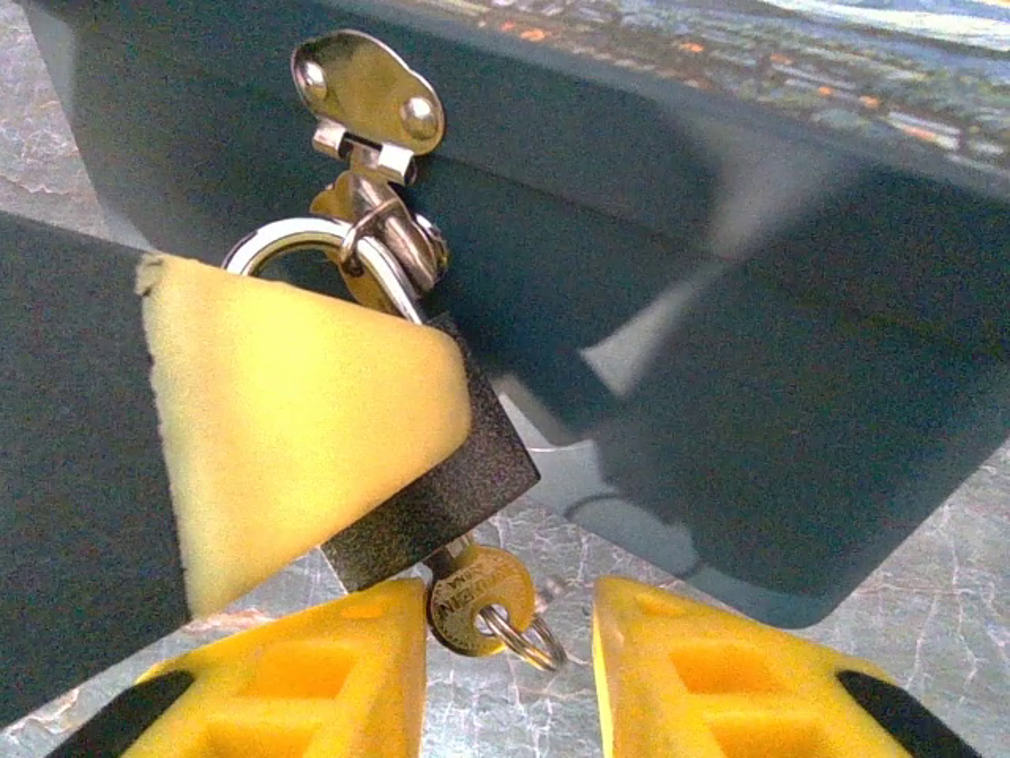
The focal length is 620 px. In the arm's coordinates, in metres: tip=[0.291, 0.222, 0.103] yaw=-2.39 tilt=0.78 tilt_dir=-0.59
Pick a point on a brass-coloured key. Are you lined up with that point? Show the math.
Brass-coloured key: at (471, 596)
Where the gripper would land if lowered vertically: (520, 604)
Offset right in the image ≈ -0.006 m
Offset up in the image ≈ 0.002 m
Image right, in the arm's axes = (cos(yaw), sin(yaw)) = (cos(-2.39), sin(-2.39)) = (-0.731, -0.683)
Image up, in the arm's axes = (-sin(yaw), cos(yaw)) = (0.683, -0.731)
Move = offset right · image right + offset up · image up = -0.006 · (-0.731, -0.683) + 0.002 · (0.683, -0.731) = (0.006, 0.003) m
Target = tip + move = (0.291, 0.222) + (0.006, 0.003) = (0.297, 0.225) m
Length of the move = √(0.006² + 0.003²) = 0.007 m
Lined up (within 0.02 m)? 0.007 < 0.02, so yes
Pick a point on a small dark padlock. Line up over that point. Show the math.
Small dark padlock: at (458, 490)
Where the gripper would land if lowered vertically: (520, 604)
Offset right in the image ≈ -0.006 m
Offset up in the image ≈ 0.017 m
Image right, in the arm's axes = (cos(yaw), sin(yaw)) = (cos(-2.39), sin(-2.39)) = (-0.731, -0.683)
Image up, in the arm's axes = (-sin(yaw), cos(yaw)) = (0.683, -0.731)
Move = offset right · image right + offset up · image up = -0.006 · (-0.731, -0.683) + 0.017 · (0.683, -0.731) = (0.016, -0.008) m
Target = tip + move = (0.291, 0.222) + (0.016, -0.008) = (0.307, 0.214) m
Length of the move = √(0.016² + (-0.008)²) = 0.018 m
Lined up to begin with (within 0.02 m)? 0.018 < 0.02, so yes
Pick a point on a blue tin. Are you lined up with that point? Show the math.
Blue tin: at (712, 316)
Where the gripper would land if lowered vertically: (520, 604)
Offset right in the image ≈ 0.031 m
Offset up in the image ≈ 0.038 m
Image right, in the arm's axes = (cos(yaw), sin(yaw)) = (cos(-2.39), sin(-2.39)) = (-0.731, -0.683)
Image up, in the arm's axes = (-sin(yaw), cos(yaw)) = (0.683, -0.731)
Move = offset right · image right + offset up · image up = 0.031 · (-0.731, -0.683) + 0.038 · (0.683, -0.731) = (0.003, -0.049) m
Target = tip + move = (0.291, 0.222) + (0.003, -0.049) = (0.294, 0.173) m
Length of the move = √(0.003² + (-0.049)²) = 0.049 m
Lined up (within 0.02 m)? 0.049 ≥ 0.02, so no
